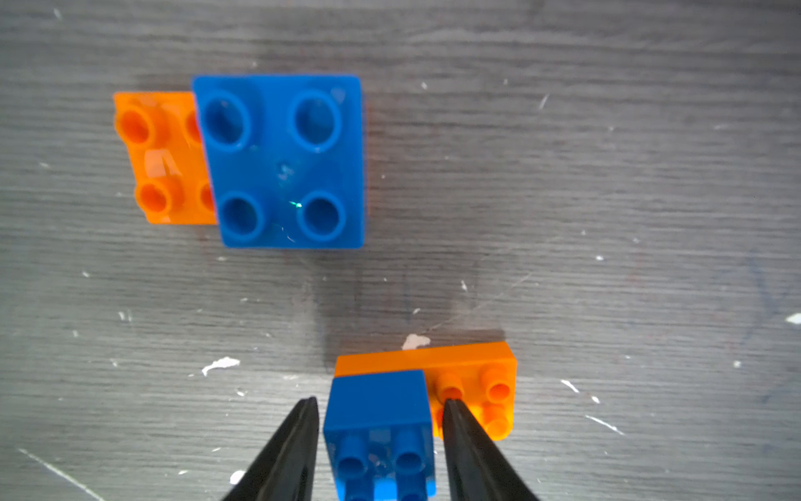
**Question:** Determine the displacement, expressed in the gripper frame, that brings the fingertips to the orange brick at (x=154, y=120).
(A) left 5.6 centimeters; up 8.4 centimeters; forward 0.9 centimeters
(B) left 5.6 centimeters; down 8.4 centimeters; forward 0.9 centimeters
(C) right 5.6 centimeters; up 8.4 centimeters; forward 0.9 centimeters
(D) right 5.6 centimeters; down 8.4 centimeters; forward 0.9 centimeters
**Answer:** A

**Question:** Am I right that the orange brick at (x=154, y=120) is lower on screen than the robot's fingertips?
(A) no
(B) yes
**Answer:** A

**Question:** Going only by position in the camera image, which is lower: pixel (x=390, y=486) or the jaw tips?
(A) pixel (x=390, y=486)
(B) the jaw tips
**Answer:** A

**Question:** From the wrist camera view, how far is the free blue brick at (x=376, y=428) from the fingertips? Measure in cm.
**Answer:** 1.4 centimeters

